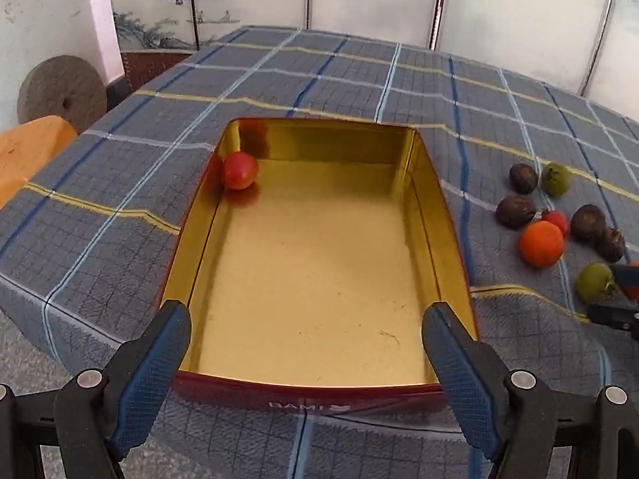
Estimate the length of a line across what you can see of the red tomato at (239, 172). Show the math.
Actual size ≈ 3.4 cm
Edges: (239, 151), (239, 189)
Apparent size = 189 − 151 = 38 px
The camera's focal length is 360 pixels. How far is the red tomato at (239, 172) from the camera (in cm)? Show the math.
Depth = focal length × actual size / apparent size = 360 × 3.4 / 38 = 32.2 cm
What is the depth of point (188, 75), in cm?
51.3
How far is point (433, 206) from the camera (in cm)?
26.6
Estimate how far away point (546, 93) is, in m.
0.54
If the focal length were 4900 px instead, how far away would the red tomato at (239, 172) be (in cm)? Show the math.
Depth = focal length × actual size / apparent size = 4900 × 3.4 / 38 = 438.4 cm
